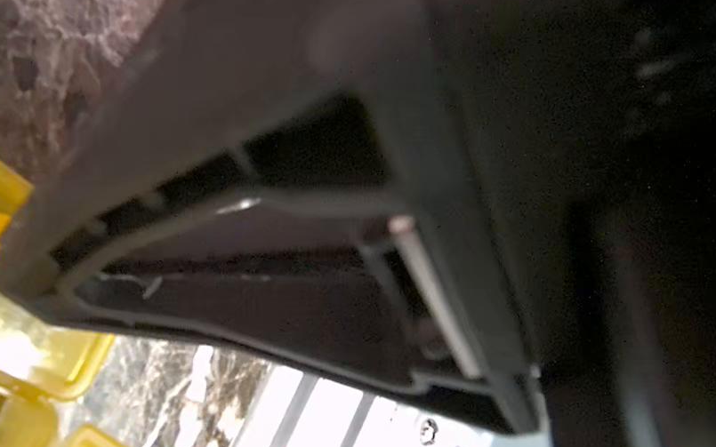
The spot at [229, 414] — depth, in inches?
6.3in.
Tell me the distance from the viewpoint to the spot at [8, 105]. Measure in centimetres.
11.5cm.
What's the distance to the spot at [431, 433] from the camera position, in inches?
8.9in.
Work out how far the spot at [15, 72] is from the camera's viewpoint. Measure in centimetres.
11.6cm.
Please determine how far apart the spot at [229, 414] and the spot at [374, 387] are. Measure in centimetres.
8.9cm.
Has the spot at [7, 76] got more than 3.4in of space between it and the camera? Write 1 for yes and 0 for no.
1
